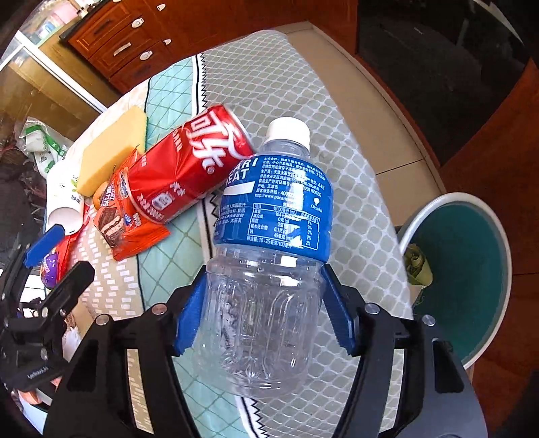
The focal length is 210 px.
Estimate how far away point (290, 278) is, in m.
0.084
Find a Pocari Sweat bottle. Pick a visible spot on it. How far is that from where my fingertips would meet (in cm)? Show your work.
Where the fingertips would meet: pixel (268, 274), depth: about 12.9 cm
Pocari Sweat bottle: pixel (253, 344), depth: about 7.9 cm
Forward = object depth - fingertip depth = 7.9 - 12.9 = -5.0 cm
Right of the fingertips: about -0.7 cm
Down from the fingertips: about 1.9 cm
Distance = sqrt(forward^2 + right^2 + down^2) = sqrt((-5.0)^2 + (-0.7)^2 + 1.9^2) = 5.4 cm
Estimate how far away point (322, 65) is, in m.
0.767
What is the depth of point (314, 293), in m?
0.088
